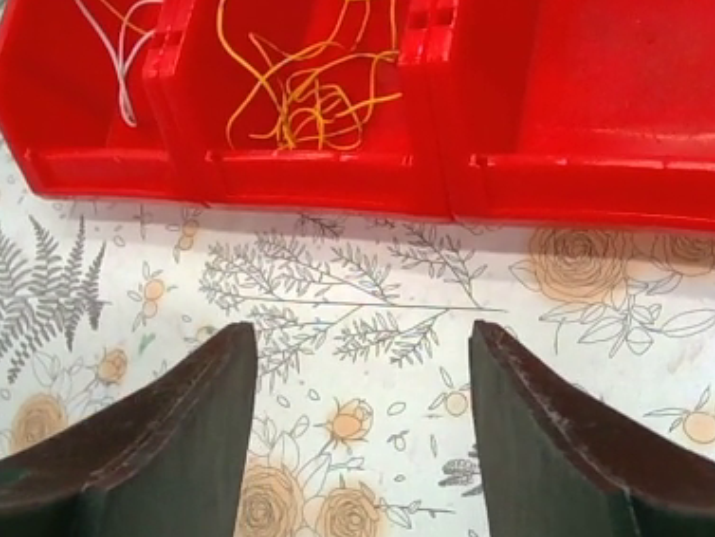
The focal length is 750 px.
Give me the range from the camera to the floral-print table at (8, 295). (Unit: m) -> 0.433
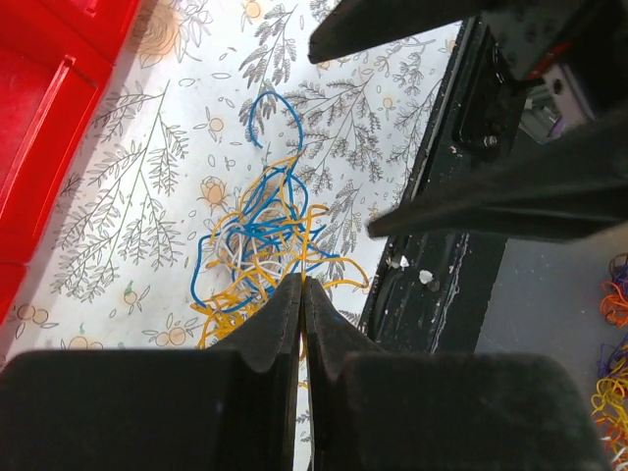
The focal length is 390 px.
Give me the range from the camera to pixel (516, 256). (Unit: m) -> 0.402
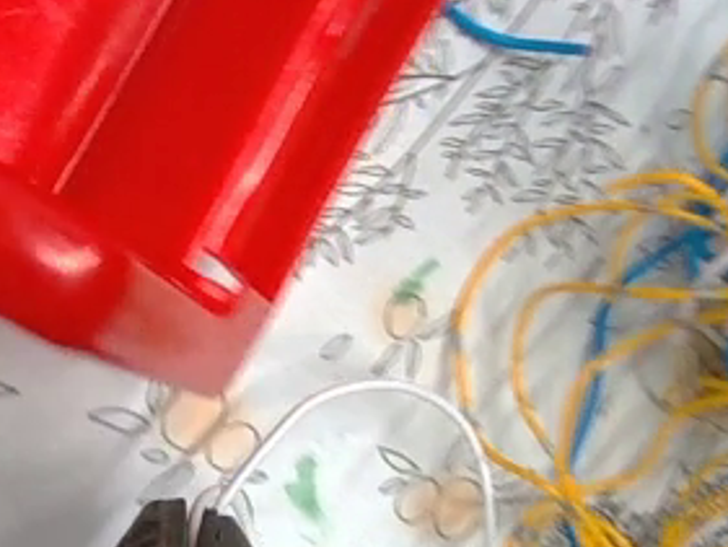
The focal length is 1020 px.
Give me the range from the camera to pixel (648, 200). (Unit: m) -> 0.213
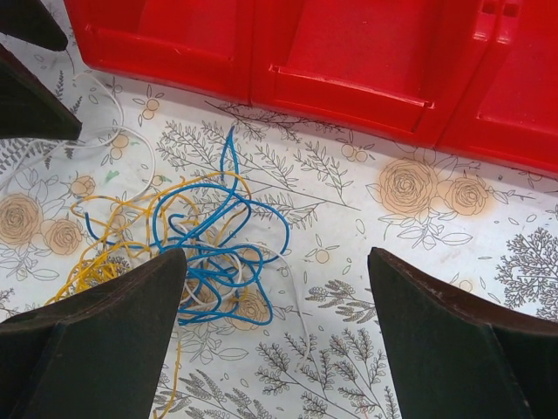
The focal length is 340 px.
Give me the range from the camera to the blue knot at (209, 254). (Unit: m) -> 0.237
